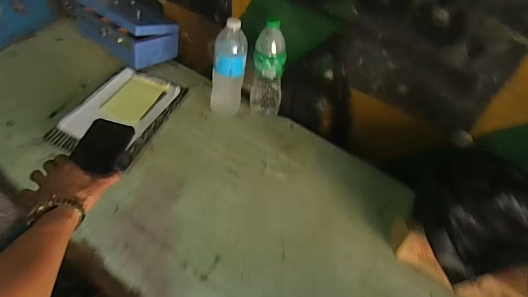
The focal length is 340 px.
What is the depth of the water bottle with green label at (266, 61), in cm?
86.0
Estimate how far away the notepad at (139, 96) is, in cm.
91.3
